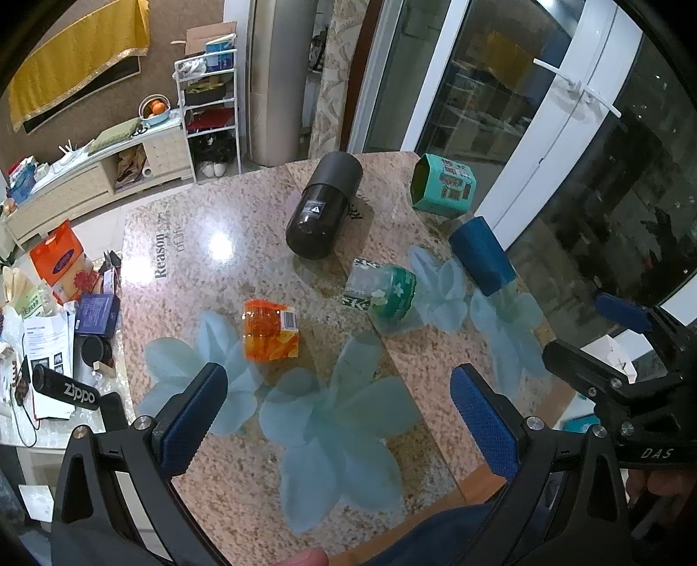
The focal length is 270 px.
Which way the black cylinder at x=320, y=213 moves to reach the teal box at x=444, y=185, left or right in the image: right.
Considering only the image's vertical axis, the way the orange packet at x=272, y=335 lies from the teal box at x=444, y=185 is down.
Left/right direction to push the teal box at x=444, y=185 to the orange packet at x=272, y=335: left.
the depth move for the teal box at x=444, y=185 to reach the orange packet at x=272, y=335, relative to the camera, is closer
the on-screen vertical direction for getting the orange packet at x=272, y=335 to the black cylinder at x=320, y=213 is up
